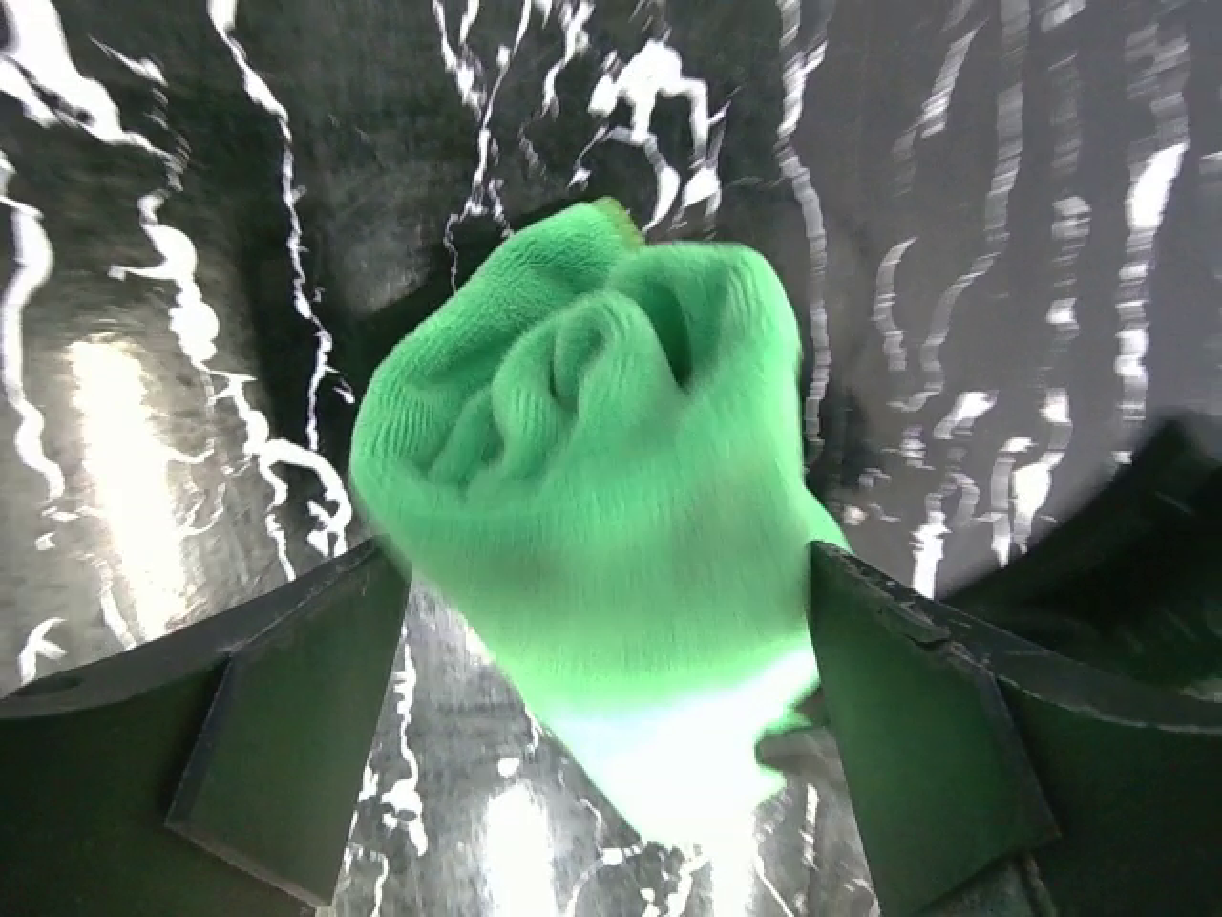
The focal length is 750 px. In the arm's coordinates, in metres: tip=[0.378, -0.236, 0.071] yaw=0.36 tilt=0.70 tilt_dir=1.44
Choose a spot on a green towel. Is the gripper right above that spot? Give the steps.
Green towel: pixel (669, 660)
Spot straight below the gripper: (604, 562)
Offset right in the picture ≈ 0.005 m
Offset up in the picture ≈ -0.013 m
Picture right, in the arm's axes = (cos(yaw), sin(yaw)) = (cos(0.36), sin(0.36)) = (0.936, 0.352)
Picture up, in the arm's axes = (-sin(yaw), cos(yaw)) = (-0.352, 0.936)
Move = offset right × picture right + offset up × picture up = 0.005 × (0.936, 0.352) + (-0.013) × (-0.352, 0.936) = (0.009, -0.010) m
Goal = tip + move = (0.378, -0.236) + (0.009, -0.010) = (0.387, -0.246) m
Length of the move = √(0.009² + (-0.010)²) = 0.013 m
Lined up (within 0.02 m)? 0.013 < 0.02, so yes
